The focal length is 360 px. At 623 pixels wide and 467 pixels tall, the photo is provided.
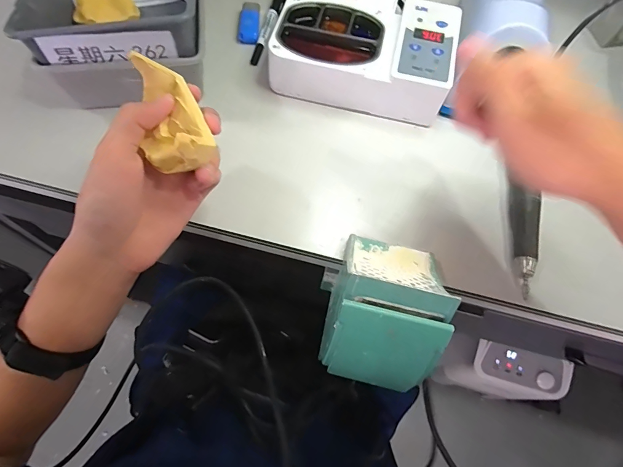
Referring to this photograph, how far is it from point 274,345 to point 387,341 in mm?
228

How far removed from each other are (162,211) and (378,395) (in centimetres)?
41.9

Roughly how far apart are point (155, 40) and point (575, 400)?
129.9 cm

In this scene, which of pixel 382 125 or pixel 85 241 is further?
pixel 382 125

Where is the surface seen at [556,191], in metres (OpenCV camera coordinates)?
(0.144, -0.025, 0.216)

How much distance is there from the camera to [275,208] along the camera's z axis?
0.344m

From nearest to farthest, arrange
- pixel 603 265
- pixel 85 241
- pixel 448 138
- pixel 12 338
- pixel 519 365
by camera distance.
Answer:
1. pixel 85 241
2. pixel 12 338
3. pixel 603 265
4. pixel 448 138
5. pixel 519 365

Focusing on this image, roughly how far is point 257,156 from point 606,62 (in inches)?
18.08

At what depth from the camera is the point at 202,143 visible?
0.755 ft

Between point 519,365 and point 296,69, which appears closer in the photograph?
point 296,69

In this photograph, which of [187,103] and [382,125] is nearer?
[187,103]

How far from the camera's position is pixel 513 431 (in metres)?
1.123

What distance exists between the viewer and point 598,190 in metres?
0.203

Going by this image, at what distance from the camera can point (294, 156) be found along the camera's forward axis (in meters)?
0.365

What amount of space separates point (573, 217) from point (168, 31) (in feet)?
1.337

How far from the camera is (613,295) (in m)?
0.328

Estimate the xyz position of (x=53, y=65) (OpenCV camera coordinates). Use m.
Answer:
(-0.233, -0.152, 0.311)

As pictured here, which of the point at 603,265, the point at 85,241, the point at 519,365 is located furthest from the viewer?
the point at 519,365

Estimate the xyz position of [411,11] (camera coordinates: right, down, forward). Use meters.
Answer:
(0.105, -0.234, 0.372)

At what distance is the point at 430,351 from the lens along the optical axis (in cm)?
25.4

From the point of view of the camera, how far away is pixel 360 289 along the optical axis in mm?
250

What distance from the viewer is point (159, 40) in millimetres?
310

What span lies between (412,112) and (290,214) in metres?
0.179
